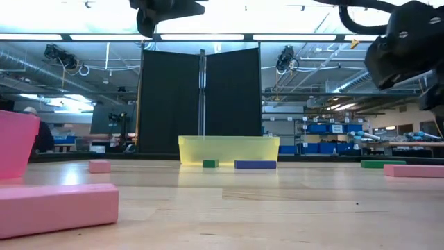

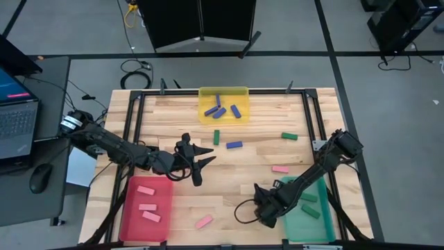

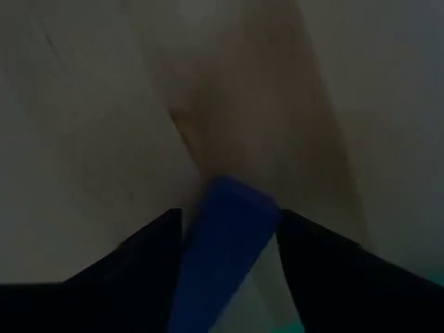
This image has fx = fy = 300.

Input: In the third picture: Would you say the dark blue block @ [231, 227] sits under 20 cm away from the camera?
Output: Yes.
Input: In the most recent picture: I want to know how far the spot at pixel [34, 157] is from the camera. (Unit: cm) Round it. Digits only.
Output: 10
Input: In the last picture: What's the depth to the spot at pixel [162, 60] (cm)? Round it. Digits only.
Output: 9
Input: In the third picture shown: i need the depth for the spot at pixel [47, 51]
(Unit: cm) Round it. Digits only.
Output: 9
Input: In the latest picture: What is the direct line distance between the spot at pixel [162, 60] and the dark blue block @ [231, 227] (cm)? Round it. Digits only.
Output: 6
